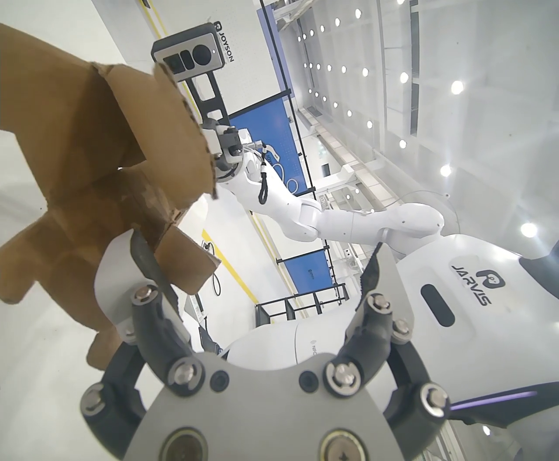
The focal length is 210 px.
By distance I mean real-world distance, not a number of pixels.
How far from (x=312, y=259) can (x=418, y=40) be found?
4376mm

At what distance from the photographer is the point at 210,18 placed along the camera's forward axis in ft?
6.804

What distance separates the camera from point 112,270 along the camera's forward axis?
78 millimetres

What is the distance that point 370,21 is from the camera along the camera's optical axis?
3.969 m

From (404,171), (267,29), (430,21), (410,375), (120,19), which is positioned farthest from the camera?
(404,171)

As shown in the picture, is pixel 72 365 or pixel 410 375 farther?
pixel 72 365

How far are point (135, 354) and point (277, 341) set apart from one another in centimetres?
43.5

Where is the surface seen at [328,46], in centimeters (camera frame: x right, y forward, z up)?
(168.5, 541.4, 512.1)

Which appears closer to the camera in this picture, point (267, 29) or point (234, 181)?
point (234, 181)

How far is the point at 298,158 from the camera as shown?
10.255 ft

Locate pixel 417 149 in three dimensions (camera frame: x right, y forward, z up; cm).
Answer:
(323.9, 433.0, 183.0)

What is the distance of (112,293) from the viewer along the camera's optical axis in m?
0.075

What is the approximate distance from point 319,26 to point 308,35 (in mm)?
348

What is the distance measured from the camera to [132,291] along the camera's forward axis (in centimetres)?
7.7

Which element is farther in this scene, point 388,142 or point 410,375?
point 388,142

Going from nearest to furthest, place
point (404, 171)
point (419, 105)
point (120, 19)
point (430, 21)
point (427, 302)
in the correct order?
point (427, 302) → point (120, 19) → point (430, 21) → point (419, 105) → point (404, 171)

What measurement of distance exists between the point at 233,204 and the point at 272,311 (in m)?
1.593

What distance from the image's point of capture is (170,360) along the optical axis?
62 millimetres

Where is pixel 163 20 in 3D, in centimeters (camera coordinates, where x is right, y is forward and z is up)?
(-111.7, 207.6, 233.0)

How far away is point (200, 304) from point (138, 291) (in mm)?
1455

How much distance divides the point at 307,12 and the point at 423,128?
443.8 centimetres

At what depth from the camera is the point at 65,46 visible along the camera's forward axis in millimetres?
296

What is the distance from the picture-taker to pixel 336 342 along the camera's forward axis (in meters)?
0.390
